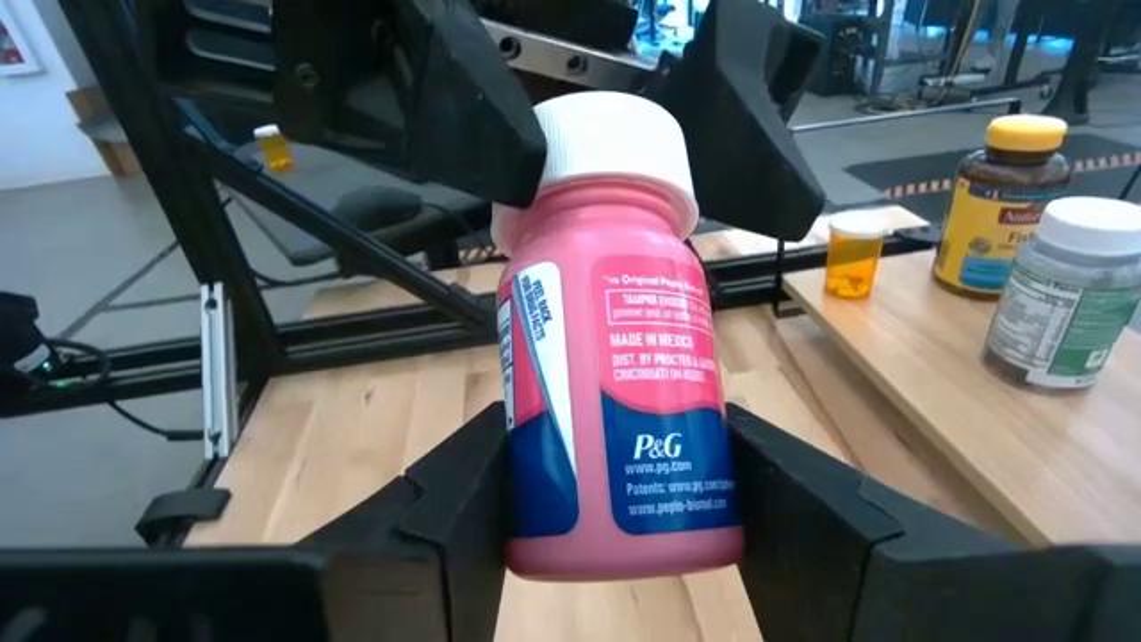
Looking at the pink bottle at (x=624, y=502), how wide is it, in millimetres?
Maybe 35 mm.
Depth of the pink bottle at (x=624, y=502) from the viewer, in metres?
Approximately 0.079 m.
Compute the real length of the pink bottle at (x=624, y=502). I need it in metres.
Somewhere around 0.077 m.
